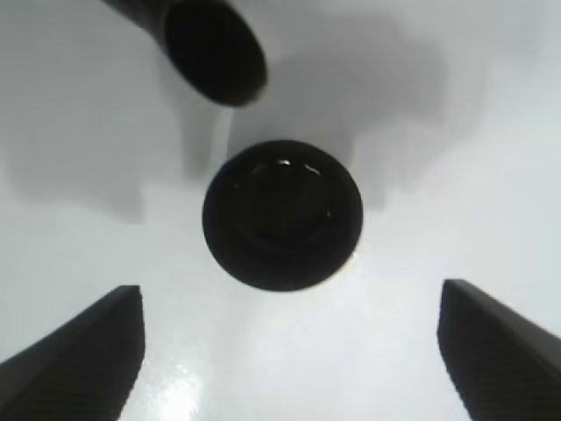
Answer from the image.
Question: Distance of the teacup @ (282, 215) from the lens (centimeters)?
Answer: 16.6

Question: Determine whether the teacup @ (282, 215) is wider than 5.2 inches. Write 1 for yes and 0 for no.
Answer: 0

